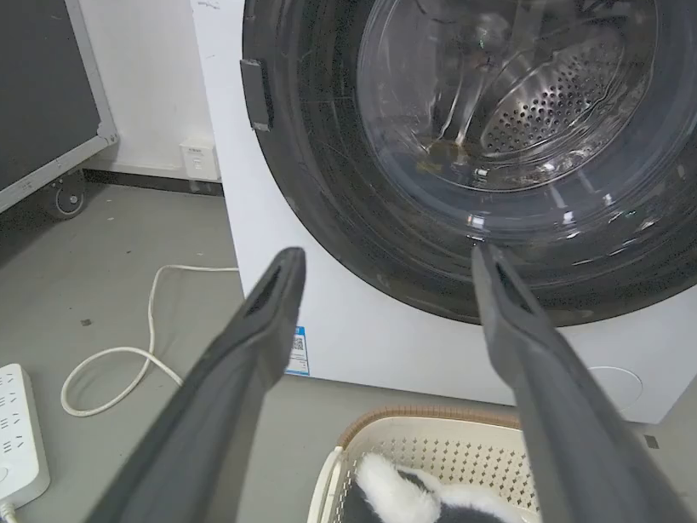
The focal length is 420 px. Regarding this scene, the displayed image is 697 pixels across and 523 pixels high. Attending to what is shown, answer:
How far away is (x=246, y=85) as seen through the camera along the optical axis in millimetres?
363

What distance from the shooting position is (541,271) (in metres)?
0.41

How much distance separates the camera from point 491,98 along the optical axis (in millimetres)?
386

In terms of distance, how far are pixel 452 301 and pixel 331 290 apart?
6.23 inches

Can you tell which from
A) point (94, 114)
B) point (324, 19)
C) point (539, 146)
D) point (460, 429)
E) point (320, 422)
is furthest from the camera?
point (94, 114)

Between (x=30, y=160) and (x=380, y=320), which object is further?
(x=30, y=160)

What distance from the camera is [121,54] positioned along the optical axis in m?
1.00

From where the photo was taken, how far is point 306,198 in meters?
0.42

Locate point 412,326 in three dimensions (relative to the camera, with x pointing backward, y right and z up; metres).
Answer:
(-0.541, 0.083, -0.085)

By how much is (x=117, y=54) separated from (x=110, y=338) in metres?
0.67

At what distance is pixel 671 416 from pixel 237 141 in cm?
73.4

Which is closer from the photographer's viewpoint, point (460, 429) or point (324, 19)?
point (324, 19)

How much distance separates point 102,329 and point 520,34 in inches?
32.27

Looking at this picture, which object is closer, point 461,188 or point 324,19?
point 324,19

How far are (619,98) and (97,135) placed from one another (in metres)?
1.16

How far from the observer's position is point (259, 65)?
35.1cm

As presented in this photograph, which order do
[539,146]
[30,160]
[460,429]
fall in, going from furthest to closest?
[30,160]
[460,429]
[539,146]

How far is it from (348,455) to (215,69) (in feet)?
1.33

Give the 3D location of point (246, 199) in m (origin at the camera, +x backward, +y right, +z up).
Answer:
(-0.477, -0.113, 0.069)

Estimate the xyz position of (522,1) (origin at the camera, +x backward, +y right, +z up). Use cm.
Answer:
(-32.2, 14.7, 22.2)

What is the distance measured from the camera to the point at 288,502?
546 millimetres

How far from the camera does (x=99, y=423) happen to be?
65.2cm

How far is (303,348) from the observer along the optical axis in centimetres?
61.0
